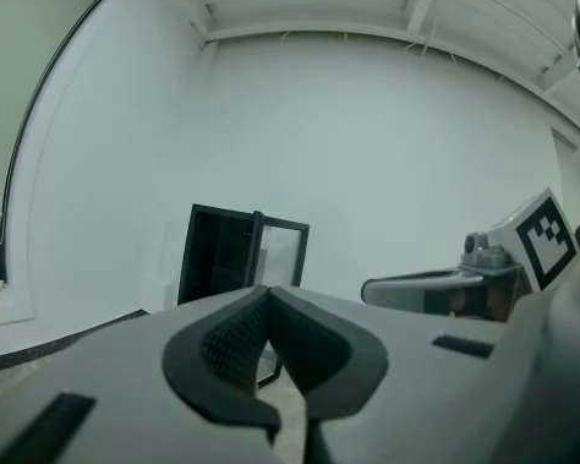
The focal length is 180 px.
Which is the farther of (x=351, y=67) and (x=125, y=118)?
(x=351, y=67)

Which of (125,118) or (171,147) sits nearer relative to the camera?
(125,118)

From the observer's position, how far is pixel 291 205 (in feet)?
4.069

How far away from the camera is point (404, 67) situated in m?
1.138

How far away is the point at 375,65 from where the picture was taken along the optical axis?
1163 mm

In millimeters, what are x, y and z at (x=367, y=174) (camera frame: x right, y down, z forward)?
(543, -382, 1194)

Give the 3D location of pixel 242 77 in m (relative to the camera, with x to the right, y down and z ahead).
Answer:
(-0.402, -1.368, 1.261)

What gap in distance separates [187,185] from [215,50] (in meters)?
1.531

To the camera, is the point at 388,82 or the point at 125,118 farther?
the point at 388,82

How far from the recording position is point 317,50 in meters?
1.201

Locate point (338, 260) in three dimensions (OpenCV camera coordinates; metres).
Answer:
(0.317, 0.188, 1.221)

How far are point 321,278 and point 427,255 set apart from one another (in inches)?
30.11

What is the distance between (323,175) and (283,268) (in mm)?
684

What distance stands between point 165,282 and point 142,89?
59.12 inches

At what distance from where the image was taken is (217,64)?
1279mm

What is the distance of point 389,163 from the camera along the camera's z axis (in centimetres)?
118.0

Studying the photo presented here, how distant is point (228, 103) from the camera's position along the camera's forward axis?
1.272 metres

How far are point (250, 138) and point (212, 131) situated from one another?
1.168 feet

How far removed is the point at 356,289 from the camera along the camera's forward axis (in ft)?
3.976

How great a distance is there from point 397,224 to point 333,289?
1.984 ft

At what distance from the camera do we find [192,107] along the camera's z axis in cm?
129.4
